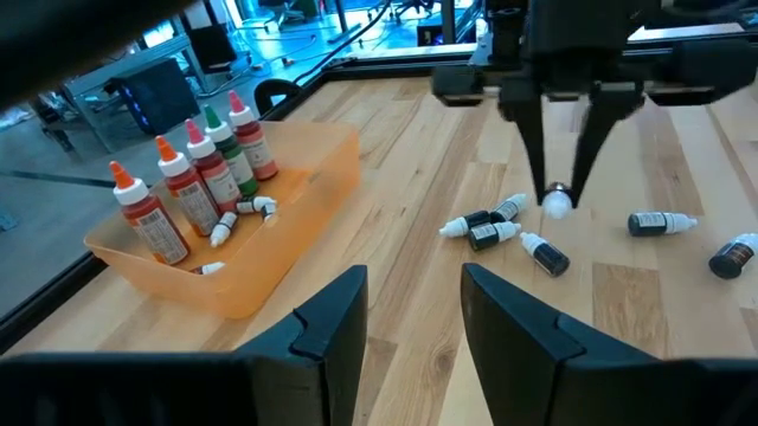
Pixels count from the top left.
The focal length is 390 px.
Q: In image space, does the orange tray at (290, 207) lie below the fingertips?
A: No.
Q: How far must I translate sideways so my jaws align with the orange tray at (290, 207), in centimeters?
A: 9.6 cm left, roughly.
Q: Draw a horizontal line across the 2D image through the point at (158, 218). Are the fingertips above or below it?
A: In the 2D image, the fingertips are below the point at (158, 218).
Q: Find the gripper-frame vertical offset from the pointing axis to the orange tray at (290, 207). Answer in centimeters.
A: It's 5.8 cm down.
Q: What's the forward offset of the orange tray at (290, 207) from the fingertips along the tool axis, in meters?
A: Something like 0.243 m.
